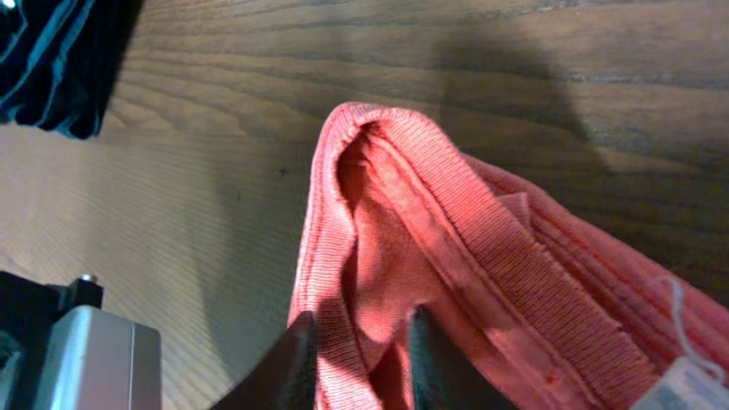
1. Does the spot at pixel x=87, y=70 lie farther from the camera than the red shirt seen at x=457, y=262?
Yes
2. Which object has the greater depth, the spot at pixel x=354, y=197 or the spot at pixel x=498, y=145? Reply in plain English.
Between the spot at pixel x=354, y=197 and the spot at pixel x=498, y=145, the greater distance from the camera belongs to the spot at pixel x=498, y=145.
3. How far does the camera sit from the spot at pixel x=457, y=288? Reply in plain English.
From the lens, the spot at pixel x=457, y=288 is about 9 cm away.
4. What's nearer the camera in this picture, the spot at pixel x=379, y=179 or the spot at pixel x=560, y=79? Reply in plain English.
In the comparison between the spot at pixel x=379, y=179 and the spot at pixel x=560, y=79, the closer to the camera is the spot at pixel x=379, y=179.
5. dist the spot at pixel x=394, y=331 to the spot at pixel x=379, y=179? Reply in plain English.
The distance from the spot at pixel x=394, y=331 to the spot at pixel x=379, y=179 is 4 cm.
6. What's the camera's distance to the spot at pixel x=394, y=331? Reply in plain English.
In this image, the depth of the spot at pixel x=394, y=331 is roughly 10 cm.
